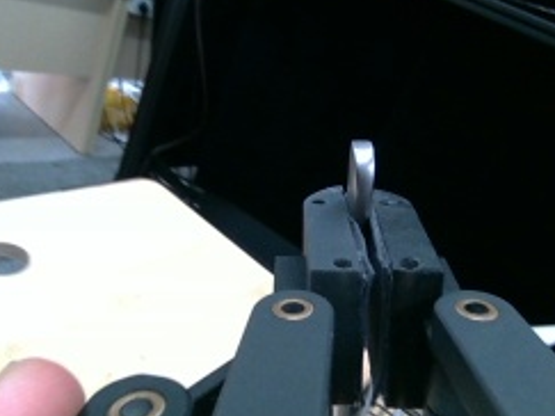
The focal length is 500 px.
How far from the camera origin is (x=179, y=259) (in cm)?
57.2

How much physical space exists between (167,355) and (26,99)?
2.176m

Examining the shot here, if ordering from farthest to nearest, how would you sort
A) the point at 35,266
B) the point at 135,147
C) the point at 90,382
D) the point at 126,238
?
1. the point at 135,147
2. the point at 126,238
3. the point at 35,266
4. the point at 90,382

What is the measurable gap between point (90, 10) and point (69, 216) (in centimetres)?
141.8

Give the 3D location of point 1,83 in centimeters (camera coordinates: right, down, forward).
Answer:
(-124.4, -56.4, 231.2)

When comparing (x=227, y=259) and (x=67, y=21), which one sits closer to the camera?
(x=227, y=259)

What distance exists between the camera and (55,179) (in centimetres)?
185.4

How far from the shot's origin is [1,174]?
1753 millimetres

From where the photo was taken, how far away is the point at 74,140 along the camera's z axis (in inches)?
82.34

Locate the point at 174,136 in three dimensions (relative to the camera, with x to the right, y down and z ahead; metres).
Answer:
(-0.340, -0.241, 1.683)

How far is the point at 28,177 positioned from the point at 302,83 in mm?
1062

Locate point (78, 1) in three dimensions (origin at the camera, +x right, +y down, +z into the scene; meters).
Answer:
(-0.661, -0.692, 1.691)

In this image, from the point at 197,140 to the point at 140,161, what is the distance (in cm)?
20.2

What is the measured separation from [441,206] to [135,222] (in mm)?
814

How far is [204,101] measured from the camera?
157.9 centimetres

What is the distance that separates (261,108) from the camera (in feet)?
4.873

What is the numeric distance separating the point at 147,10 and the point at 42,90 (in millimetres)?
653

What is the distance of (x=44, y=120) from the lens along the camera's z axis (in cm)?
220.3

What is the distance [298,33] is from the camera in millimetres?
1357

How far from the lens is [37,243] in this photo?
20.16 inches

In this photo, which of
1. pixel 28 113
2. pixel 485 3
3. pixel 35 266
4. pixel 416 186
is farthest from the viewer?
pixel 28 113

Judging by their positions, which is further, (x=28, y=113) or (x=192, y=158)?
(x=28, y=113)
